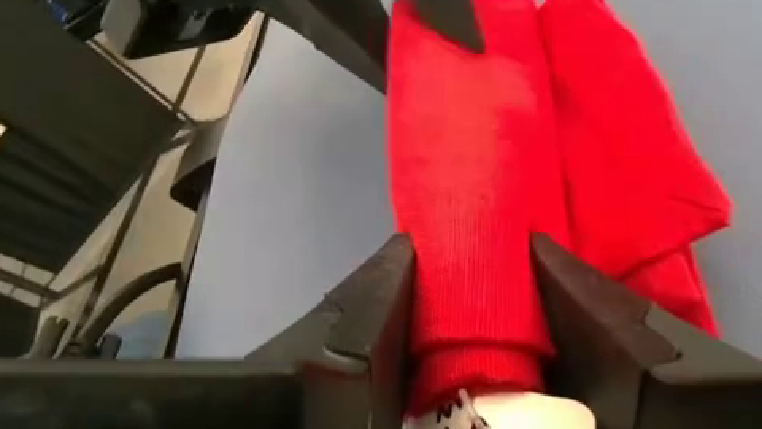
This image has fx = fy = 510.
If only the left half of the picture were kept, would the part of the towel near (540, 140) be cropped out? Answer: Yes
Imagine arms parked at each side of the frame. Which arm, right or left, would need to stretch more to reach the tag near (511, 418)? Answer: Left
